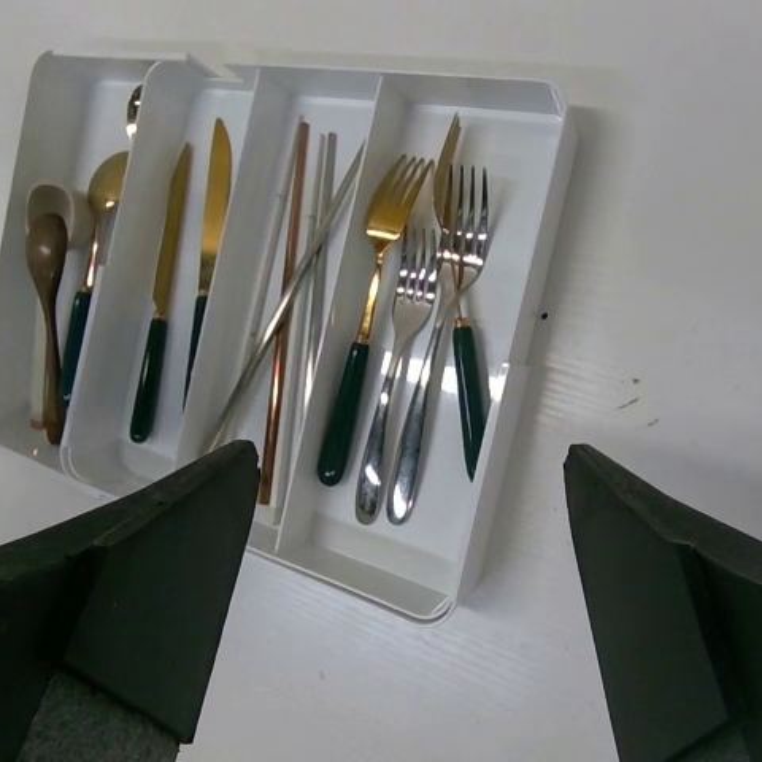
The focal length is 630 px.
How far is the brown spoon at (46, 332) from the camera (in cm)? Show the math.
True size ~ 15.7 cm
Endpoints: (46, 215), (46, 437)
Size in pixels = 437 - 215 = 222 px
Depth = focal length * true size / size in pixels = 630 * 15.7 / 222 = 44.6 cm
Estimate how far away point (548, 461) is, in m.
0.32
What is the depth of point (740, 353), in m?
0.29
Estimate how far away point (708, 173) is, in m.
0.29
